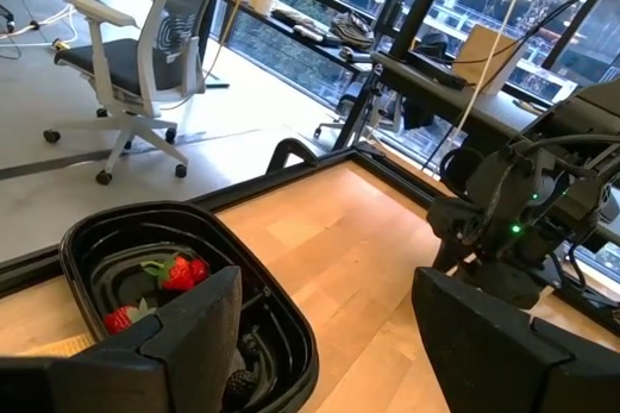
fingertip distance (the strawberry at x=112, y=319) ... 23.4 centimeters
fingertip distance (the black tupperware at x=110, y=242) ... 30.1 centimeters
